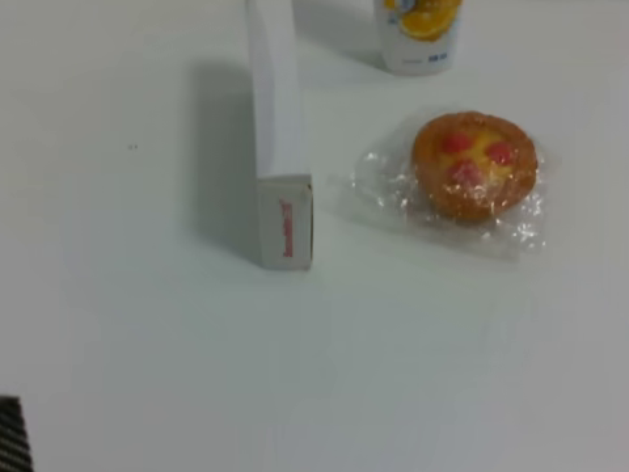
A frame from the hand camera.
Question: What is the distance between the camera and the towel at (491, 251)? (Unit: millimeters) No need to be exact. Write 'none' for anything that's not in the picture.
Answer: none

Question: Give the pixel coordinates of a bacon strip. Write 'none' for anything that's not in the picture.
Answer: none

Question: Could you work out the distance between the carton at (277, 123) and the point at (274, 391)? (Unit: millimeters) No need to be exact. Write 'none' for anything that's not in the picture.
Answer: 137

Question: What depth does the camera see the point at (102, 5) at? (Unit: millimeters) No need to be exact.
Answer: 607

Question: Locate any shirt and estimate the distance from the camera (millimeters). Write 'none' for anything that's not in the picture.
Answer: none

